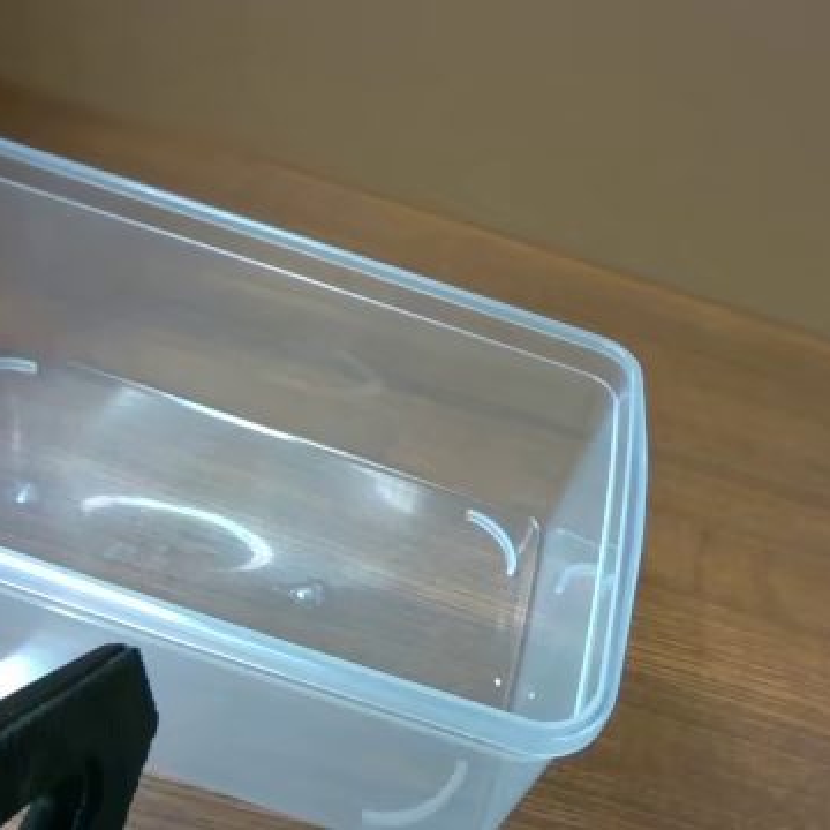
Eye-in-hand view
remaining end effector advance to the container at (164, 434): 23 centimetres.
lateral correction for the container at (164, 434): Left.
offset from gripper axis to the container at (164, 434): 16 centimetres left / 8 centimetres down.
